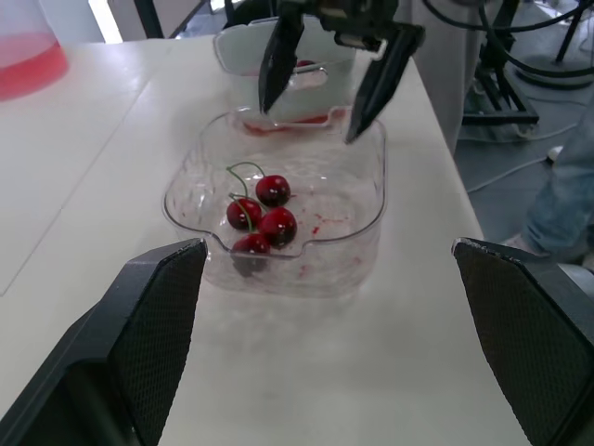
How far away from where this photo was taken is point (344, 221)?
1.024 feet

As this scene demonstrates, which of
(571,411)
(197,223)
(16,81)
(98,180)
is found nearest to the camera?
(571,411)

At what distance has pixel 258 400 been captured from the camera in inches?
8.53

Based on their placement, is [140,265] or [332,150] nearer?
[140,265]

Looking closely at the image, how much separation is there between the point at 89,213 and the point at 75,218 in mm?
13

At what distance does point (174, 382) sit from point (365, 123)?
8.12 inches

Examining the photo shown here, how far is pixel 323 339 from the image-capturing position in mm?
242

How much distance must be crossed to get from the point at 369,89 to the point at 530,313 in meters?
0.193

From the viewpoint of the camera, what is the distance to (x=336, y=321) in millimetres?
250

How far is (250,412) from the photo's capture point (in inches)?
8.35

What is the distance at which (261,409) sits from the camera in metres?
0.213

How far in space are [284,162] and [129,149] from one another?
190 mm

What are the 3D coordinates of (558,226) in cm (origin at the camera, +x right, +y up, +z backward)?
(71.7, -0.7, -99.4)

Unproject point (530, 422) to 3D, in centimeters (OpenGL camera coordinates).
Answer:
(4.4, -3.8, -6.8)

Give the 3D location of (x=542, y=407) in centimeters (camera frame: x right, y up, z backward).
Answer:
(4.4, -3.3, -6.6)

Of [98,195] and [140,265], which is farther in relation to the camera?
[98,195]

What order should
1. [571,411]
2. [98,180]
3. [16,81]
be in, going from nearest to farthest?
[571,411] < [98,180] < [16,81]

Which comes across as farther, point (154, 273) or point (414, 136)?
point (414, 136)

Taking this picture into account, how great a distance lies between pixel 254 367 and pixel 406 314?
10.8 centimetres

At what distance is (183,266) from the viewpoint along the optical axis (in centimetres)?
8.3

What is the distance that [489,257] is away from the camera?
8.5 centimetres

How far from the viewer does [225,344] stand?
9.62 inches

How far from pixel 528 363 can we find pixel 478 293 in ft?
0.073
